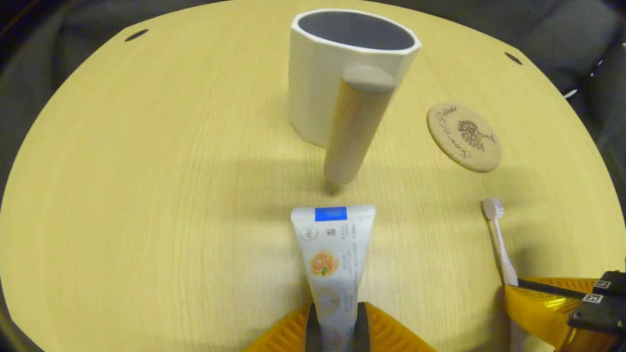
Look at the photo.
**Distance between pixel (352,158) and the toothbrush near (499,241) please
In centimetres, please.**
Approximately 15.5 centimetres.

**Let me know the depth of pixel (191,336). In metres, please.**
Its depth is about 0.122 metres.

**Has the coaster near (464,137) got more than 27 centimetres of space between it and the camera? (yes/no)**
no

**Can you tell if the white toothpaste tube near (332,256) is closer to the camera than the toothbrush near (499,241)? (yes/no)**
yes

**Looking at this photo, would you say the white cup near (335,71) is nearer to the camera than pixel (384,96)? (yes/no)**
no

